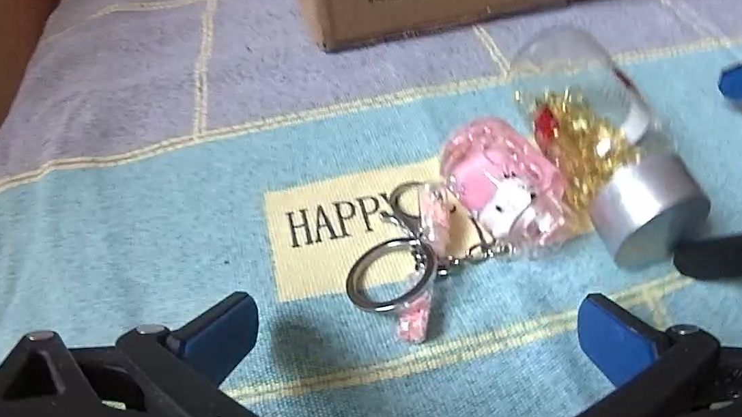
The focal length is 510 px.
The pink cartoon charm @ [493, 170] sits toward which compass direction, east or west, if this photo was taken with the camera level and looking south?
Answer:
West.
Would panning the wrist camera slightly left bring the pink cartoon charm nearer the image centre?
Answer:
No.
